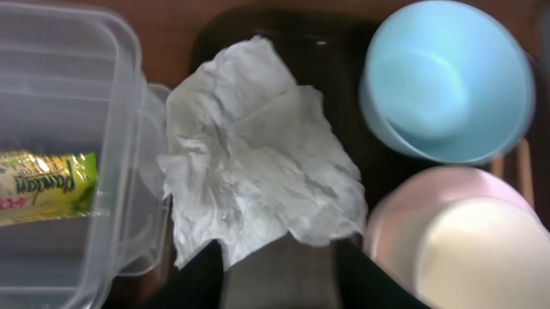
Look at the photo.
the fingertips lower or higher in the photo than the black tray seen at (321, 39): lower
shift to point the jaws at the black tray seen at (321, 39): 0.039 m to the right, 0.056 m up
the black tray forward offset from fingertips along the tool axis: 0.189 m
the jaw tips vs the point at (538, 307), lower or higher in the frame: higher
